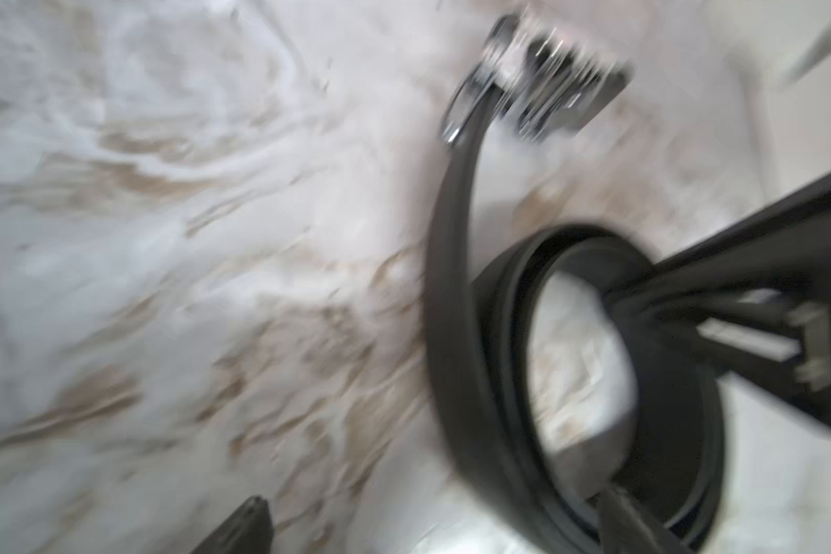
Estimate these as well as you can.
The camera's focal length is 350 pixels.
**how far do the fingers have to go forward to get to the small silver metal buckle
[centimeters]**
12.1

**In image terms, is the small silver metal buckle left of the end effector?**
No

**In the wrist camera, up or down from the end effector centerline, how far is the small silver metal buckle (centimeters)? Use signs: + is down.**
-10.3

